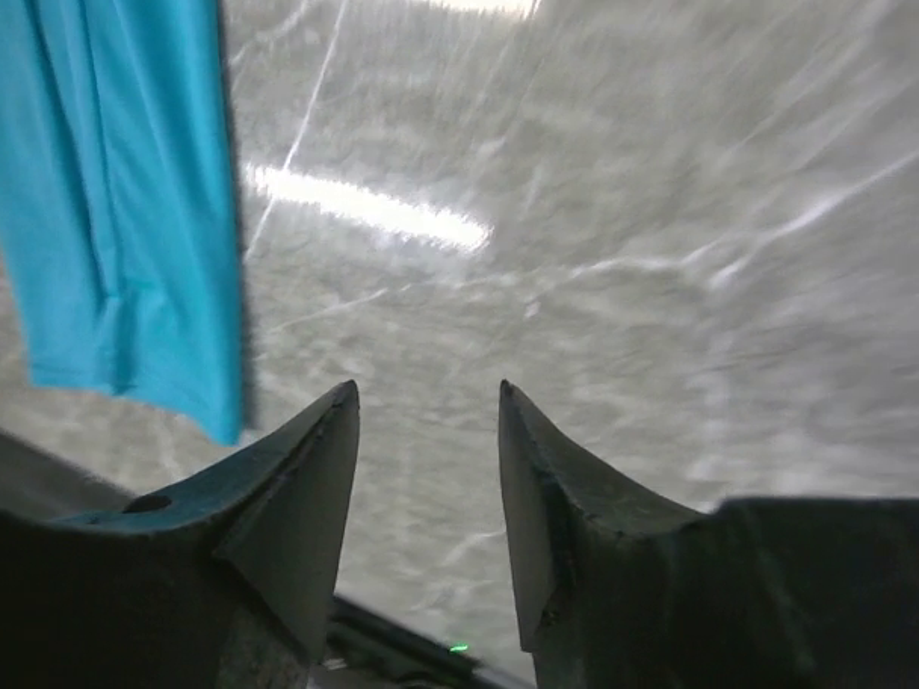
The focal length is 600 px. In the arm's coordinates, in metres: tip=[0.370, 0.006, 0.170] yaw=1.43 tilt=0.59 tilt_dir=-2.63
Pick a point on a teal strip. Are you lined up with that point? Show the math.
Teal strip: at (118, 174)
Where the gripper would land: (565, 234)
Offset right in the image ≈ -0.276 m
Offset up in the image ≈ 0.013 m
Image right, in the arm's axes = (cos(yaw), sin(yaw)) = (cos(1.43), sin(1.43)) = (0.140, 0.990)
Image up, in the arm's axes = (-sin(yaw), cos(yaw)) = (-0.990, 0.140)
Move = offset right × image right + offset up × image up = -0.276 × (0.140, 0.990) + 0.013 × (-0.990, 0.140) = (-0.052, -0.271) m
New position = tip + move = (0.370, 0.006) + (-0.052, -0.271) = (0.318, -0.265) m
Length of the move = √((-0.052)² + (-0.271)²) = 0.276 m
Lined up (within 0.02 m)? 0.276 ≥ 0.02, so no
